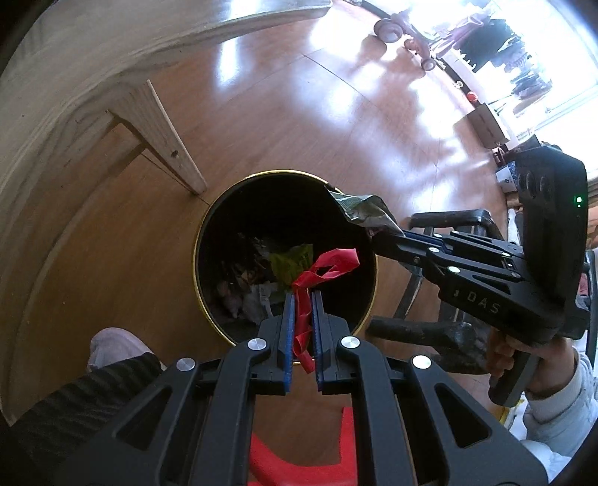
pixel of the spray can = Not in view.
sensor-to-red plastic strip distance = 13.0 centimeters.
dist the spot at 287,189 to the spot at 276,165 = 31.5 centimeters.
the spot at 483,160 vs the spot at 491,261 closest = The spot at 491,261.
